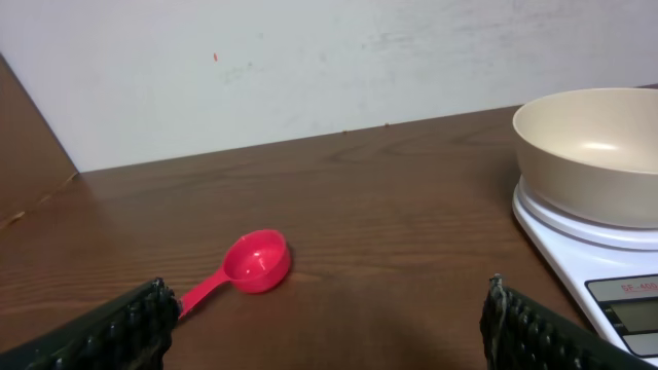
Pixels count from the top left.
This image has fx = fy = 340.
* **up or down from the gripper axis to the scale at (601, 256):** down
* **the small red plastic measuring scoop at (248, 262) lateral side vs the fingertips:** left
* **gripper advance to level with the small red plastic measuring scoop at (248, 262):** 20 cm
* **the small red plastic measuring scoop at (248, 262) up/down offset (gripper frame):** down: 15 cm
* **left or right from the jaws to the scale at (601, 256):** right
